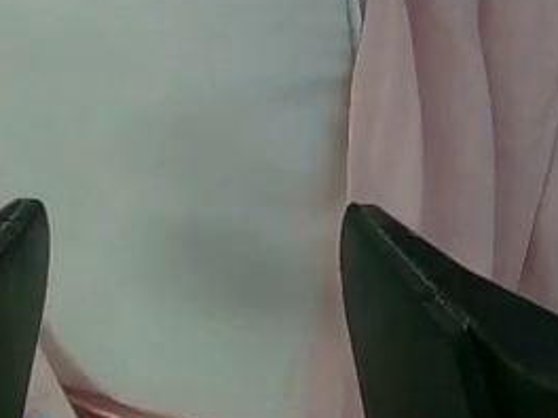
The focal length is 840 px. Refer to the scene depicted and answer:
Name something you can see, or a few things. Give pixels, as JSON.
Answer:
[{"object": "pink folds", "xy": [516, 22]}]

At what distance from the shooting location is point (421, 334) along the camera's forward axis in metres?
0.10

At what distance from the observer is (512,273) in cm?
31.5

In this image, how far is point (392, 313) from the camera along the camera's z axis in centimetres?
11.1

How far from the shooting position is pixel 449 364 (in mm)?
86

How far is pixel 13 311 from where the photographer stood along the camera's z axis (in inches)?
4.86

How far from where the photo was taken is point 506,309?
97mm

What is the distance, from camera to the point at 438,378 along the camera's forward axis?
0.298 ft

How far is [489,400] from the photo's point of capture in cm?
7.6
